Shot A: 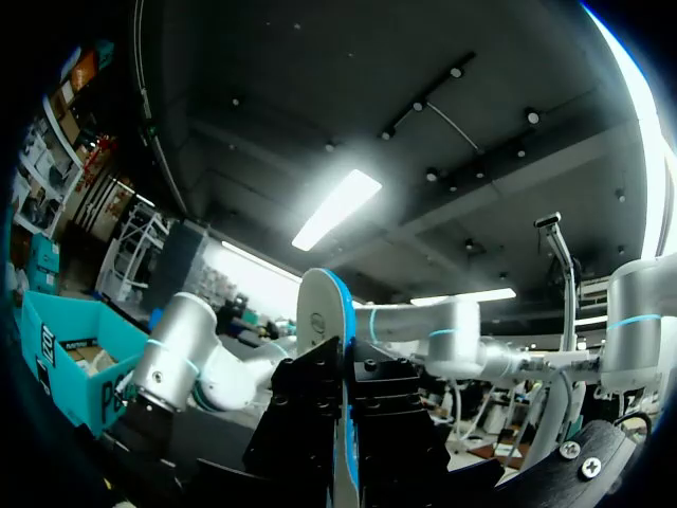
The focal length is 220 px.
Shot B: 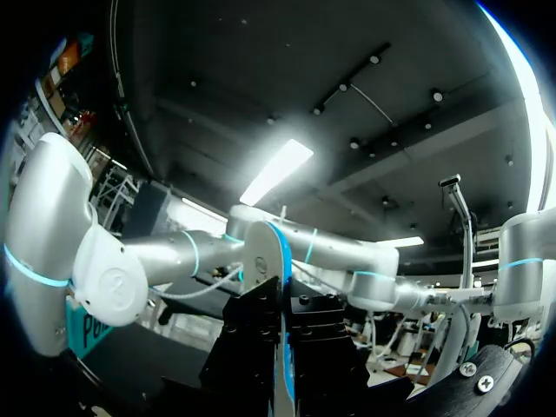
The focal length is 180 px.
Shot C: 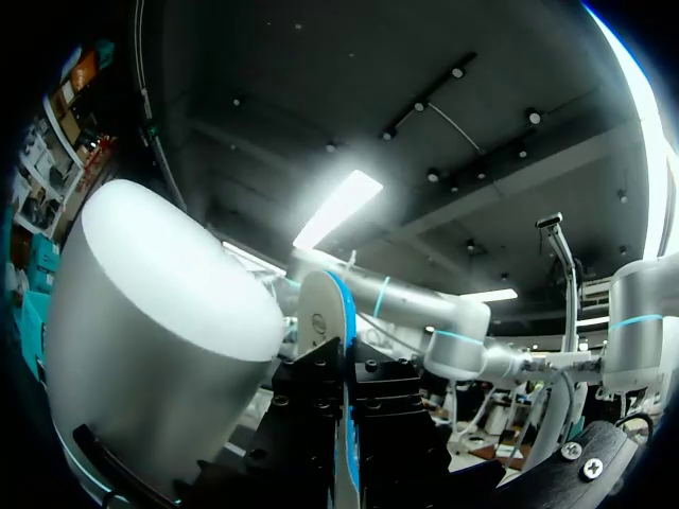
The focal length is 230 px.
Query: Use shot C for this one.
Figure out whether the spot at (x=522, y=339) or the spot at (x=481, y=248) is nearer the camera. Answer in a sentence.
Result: In the comparison between the spot at (x=481, y=248) and the spot at (x=522, y=339), the closer to the camera is the spot at (x=481, y=248).
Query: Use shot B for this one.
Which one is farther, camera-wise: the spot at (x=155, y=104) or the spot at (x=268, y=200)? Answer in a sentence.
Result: Given the spot at (x=155, y=104) and the spot at (x=268, y=200), the farther one from the lens is the spot at (x=268, y=200).
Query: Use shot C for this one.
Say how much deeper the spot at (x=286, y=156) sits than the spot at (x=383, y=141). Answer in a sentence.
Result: Depth-wise, the spot at (x=286, y=156) exceeds the spot at (x=383, y=141) by 1.6 feet.
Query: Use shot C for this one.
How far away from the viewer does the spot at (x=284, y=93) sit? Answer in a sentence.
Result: Judging by eye, the spot at (x=284, y=93) is 5.2 feet from the camera.
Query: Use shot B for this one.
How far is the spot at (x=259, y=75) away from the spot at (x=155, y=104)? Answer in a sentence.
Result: In the real scene, the spot at (x=259, y=75) and the spot at (x=155, y=104) are separated by 6.2 feet, point to point.
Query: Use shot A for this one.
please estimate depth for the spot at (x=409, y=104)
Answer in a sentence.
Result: Relative to the camera, the spot at (x=409, y=104) sits at a depth of 4.7 feet.
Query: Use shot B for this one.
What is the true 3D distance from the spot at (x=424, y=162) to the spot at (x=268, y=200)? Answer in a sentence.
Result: The spot at (x=268, y=200) lies at a distance from the spot at (x=424, y=162) of about 10.1 feet.
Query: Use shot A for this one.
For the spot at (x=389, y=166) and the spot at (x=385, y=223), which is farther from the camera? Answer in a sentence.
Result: Of the spot at (x=389, y=166) and the spot at (x=385, y=223), the camera is farther from the spot at (x=385, y=223).
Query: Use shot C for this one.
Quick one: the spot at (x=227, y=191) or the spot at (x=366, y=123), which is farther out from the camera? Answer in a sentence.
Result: Ranking the spot at (x=366, y=123) and the spot at (x=227, y=191) by depth, the farther comes out as the spot at (x=227, y=191).
